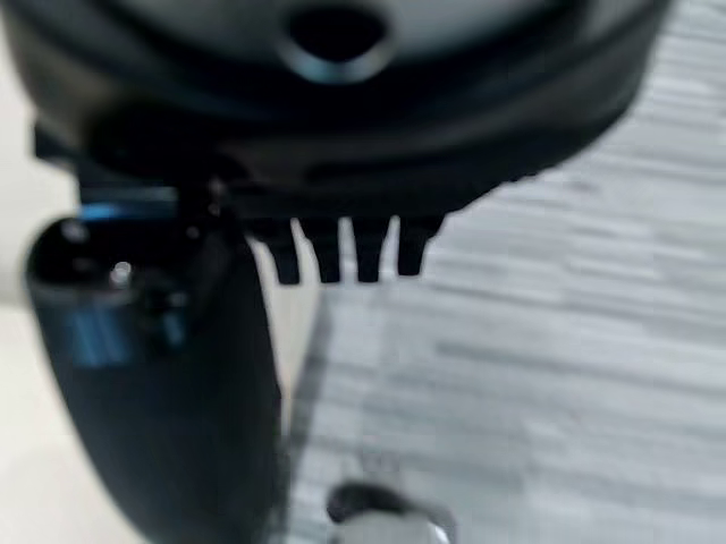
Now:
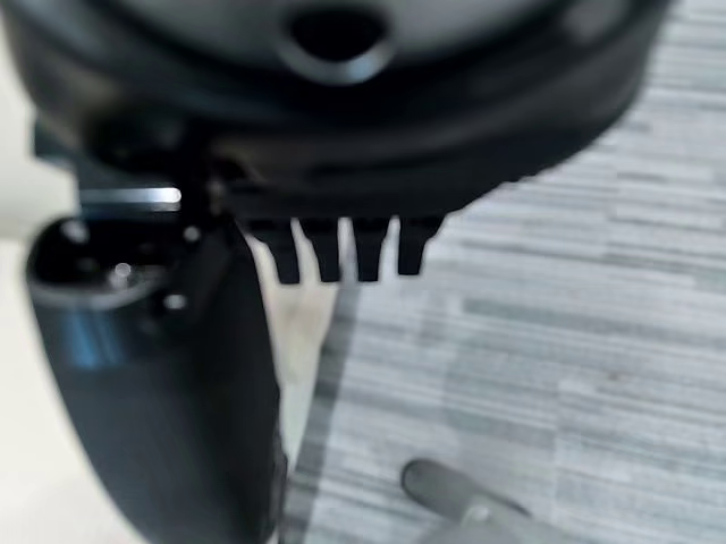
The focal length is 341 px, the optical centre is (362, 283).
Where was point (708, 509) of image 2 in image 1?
out of view
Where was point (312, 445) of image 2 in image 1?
hidden
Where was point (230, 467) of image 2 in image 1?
on the gripper
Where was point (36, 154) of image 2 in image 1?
on the gripper
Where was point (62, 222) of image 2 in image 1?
on the gripper
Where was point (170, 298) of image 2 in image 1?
on the gripper
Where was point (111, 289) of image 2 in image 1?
on the gripper
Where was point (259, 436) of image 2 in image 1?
on the gripper
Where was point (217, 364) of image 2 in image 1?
on the gripper
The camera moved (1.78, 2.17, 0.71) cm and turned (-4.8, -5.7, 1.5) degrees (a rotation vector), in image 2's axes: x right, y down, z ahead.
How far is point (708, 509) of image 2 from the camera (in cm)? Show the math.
Same point in image 1: out of view, so can't triangulate
Depth ≈ 49.1 cm
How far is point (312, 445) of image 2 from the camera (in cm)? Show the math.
Same point in image 1: hidden, so can't triangulate
Depth ≈ 59.7 cm
